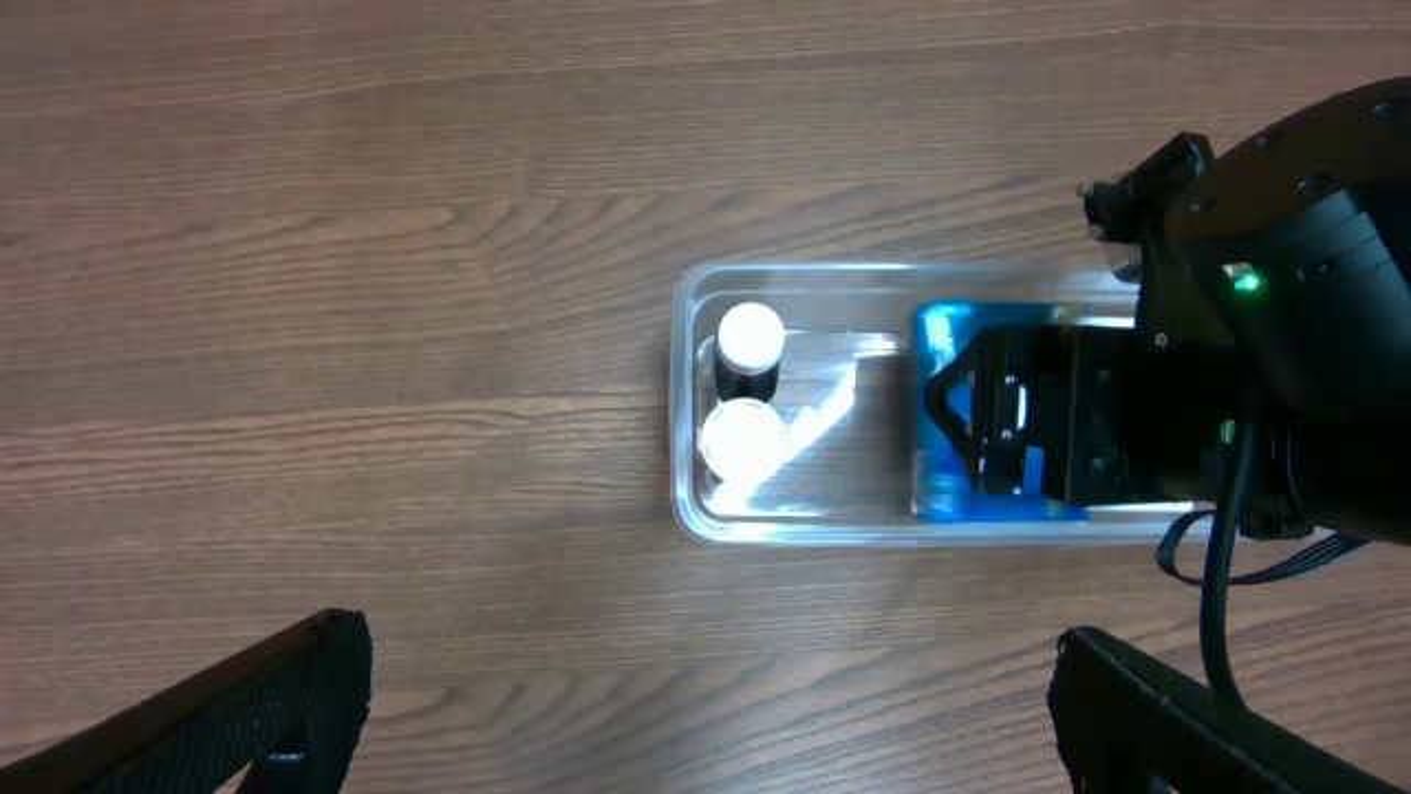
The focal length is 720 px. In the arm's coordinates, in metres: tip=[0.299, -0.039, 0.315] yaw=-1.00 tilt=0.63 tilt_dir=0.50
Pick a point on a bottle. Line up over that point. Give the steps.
Bottle: pixel (752, 327)
Going straight down, the gripper lands at: (677, 556)
Error right in the picture ≈ 0.030 m
Error up in the picture ≈ 0.103 m
Picture right, in the arm's axes = (cos(yaw), sin(yaw)) = (cos(-1.00), sin(-1.00)) = (0.540, -0.841)
Picture up, in the arm's axes = (-sin(yaw), cos(yaw)) = (0.841, 0.540)
Move = error right · picture right + error up · picture up = 0.030 · (0.540, -0.841) + 0.103 · (0.841, 0.540) = (0.103, 0.030) m
Target = tip + move = (0.299, -0.039) + (0.103, 0.030) = (0.402, -0.009) m
Distance to move = √(0.103² + 0.030²) = 0.107 m
Already lined up (within 0.02 m)? 0.107 ≥ 0.02, so no
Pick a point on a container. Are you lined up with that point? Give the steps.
Container: pixel (830, 499)
Going straight down, the gripper lands at: (677, 556)
Error right in the picture ≈ 0.090 m
Error up in the picture ≈ 0.033 m
Picture right, in the arm's axes = (cos(yaw), sin(yaw)) = (cos(-1.00), sin(-1.00)) = (0.540, -0.841)
Picture up, in the arm's axes = (-sin(yaw), cos(yaw)) = (0.841, 0.540)
Move = error right · picture right + error up · picture up = 0.090 · (0.540, -0.841) + 0.033 · (0.841, 0.540) = (0.076, -0.058) m
Target = tip + move = (0.299, -0.039) + (0.076, -0.058) = (0.375, -0.097) m
Distance to move = √(0.076² + (-0.058)²) = 0.096 m
Lined up (within 0.02 m)? 0.096 ≥ 0.02, so no
